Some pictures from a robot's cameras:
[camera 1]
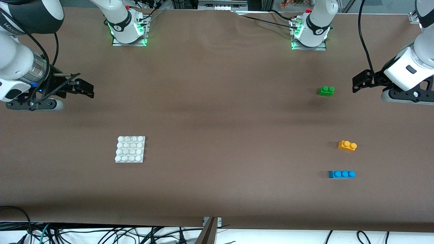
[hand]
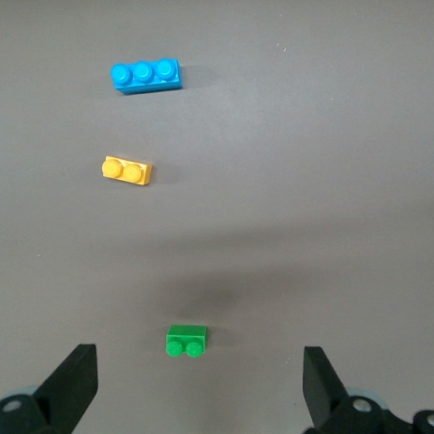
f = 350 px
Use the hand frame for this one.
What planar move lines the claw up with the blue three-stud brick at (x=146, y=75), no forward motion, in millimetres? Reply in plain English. To aim the arm at the blue three-stud brick at (x=146, y=75), jog it 98 millimetres left and 235 millimetres up.
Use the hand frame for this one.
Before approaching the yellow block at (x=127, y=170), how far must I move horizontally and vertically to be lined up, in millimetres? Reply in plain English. Depth aside, aligning with the yellow block at (x=127, y=170) needs a move of 133 millimetres left and 105 millimetres up.
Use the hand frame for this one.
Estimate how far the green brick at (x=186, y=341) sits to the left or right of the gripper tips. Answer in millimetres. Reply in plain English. Laterally, the green brick at (x=186, y=341) lies away from the gripper tips by 51 millimetres left.
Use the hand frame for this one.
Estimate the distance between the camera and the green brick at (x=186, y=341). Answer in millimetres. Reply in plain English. Relative to the camera, the green brick at (x=186, y=341) sits at a depth of 564 millimetres.
